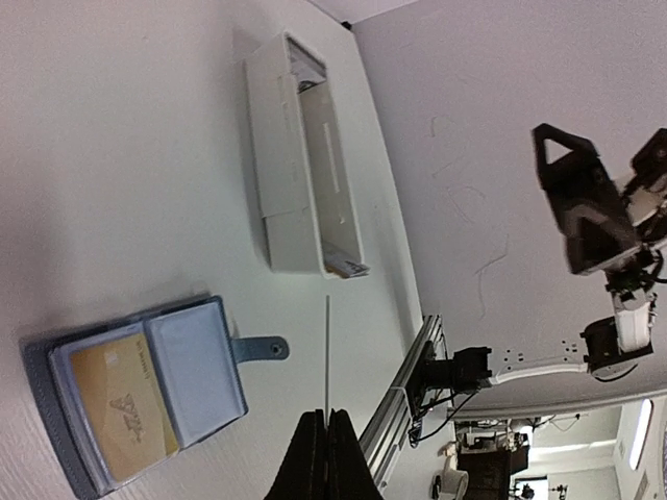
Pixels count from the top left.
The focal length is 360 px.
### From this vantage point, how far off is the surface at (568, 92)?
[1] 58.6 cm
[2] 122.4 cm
[1]

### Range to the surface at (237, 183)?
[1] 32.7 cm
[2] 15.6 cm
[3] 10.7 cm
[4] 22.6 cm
[1]

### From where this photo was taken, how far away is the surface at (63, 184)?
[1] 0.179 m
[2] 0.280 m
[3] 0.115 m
[1]

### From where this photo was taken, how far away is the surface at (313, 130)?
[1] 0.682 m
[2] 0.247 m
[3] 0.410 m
[3]

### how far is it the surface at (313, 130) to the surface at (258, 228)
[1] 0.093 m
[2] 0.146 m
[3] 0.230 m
[2]

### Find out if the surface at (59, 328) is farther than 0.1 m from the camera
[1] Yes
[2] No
[1]

